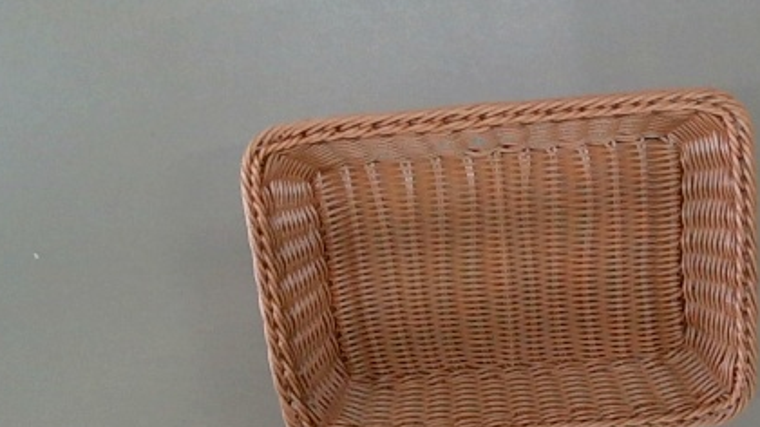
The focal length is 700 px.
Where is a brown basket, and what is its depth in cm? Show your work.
Position in the image: (505, 116)
Edges: (258, 292), (756, 254)
Apparent size = sqrt((756 - 258)^2 + (292 - 254)^2) = 499 px
Real size: about 34.0 cm
Depth = focal length * real size / apparent size = 700 * 34.0 / 499 = 47.7 cm
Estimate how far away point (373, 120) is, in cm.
46.0
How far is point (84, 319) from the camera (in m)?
0.55
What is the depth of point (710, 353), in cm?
52.5
